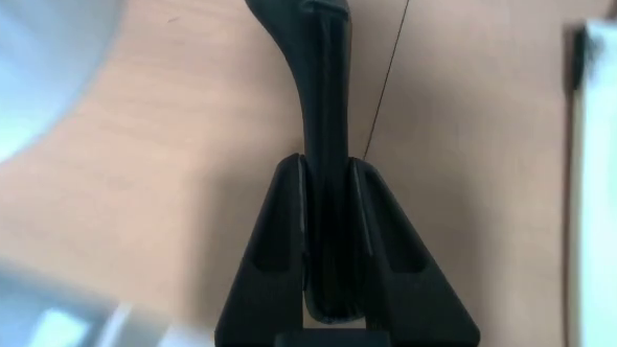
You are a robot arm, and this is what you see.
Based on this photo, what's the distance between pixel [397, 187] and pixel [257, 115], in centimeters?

7.8 cm

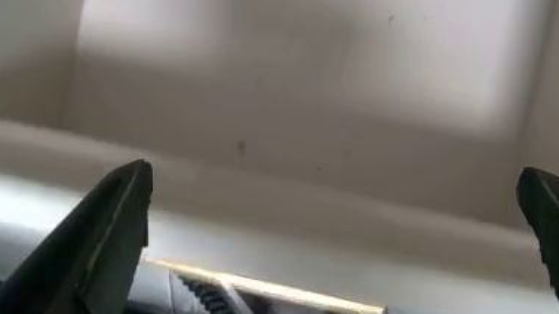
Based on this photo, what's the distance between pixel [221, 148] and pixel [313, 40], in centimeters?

10.5 cm

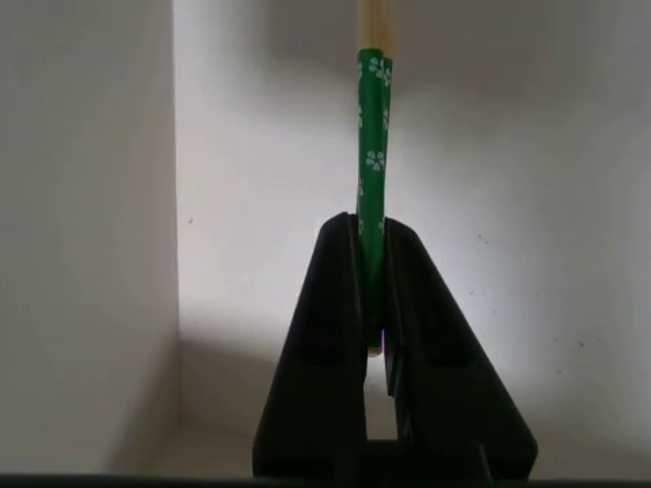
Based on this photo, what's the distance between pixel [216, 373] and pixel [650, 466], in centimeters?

22.6 cm

